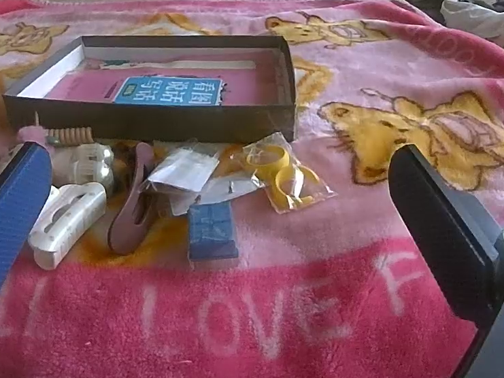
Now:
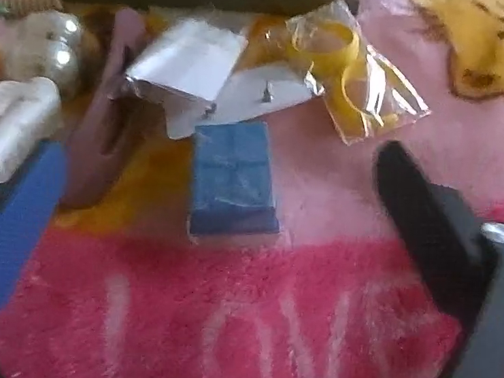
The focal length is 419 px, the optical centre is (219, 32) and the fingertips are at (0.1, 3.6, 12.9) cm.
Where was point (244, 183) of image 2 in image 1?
[218, 230]
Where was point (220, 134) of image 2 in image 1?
[204, 208]
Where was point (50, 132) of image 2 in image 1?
[101, 213]
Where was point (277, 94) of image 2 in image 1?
[237, 188]
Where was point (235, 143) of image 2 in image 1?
[212, 212]
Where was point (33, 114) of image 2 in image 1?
[91, 202]
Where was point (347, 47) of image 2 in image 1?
[280, 160]
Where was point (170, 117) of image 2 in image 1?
[173, 203]
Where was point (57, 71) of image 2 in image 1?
[102, 179]
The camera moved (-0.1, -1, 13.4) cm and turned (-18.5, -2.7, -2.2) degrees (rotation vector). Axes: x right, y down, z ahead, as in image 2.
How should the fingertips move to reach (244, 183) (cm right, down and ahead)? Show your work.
Match in image 1: (218, 230)
Lens distortion: too large to triangulate
Depth by eye ≈ 13.5 cm
Right of the camera ≈ 0.8 cm
Down from the camera ≈ 5.1 cm
From the fingertips = (right, down, depth) − fingertips = (0.8, 5.1, 13.5) − (0.1, 3.6, 12.9) = (0.7, 1.5, 0.6) cm
Would closing now pinch that exact spot? maybe
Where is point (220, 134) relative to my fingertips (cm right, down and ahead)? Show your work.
Match in image 1: (204, 208)
Lens distortion: too large to triangulate
Depth by eye ≈ 15.5 cm
Right of the camera = (x − centre x) × depth ÷ focal length = (220 − 219) × 15.5 ÷ 419 = 0.0 cm
Down from the camera = (y − centre y) × depth ÷ focal length = (134 − 32) × 15.5 ÷ 419 = 3.8 cm
From the fingertips = (right, down, depth) − fingertips = (0.0, 3.8, 15.5) − (0.1, 3.6, 12.9) = (-0.1, 0.2, 2.6) cm
Would closing now pinch that exact spot? no
